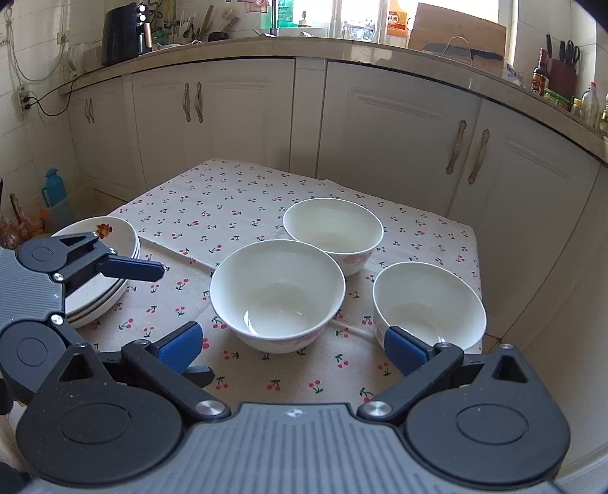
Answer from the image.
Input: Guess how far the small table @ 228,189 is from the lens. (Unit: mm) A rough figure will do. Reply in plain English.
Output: Approximately 470 millimetres.
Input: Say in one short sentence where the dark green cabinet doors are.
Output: The cabinet doors are white, not dark green, and they are below the countertop behind the table.
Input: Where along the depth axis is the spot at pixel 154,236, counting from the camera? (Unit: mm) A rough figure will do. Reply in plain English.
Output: Depth: 363 millimetres.
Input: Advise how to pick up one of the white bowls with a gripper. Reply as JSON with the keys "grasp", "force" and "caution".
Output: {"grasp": "pinch the rim with one finger inside the bowl and one outside", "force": "gentle but firm", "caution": "it looks breakable, so lift it slowly and avoid knocking the neighbouring bowls"}
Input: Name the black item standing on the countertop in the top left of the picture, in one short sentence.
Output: It looks like a black kitchen appliance with a handle, possibly an air fryer.
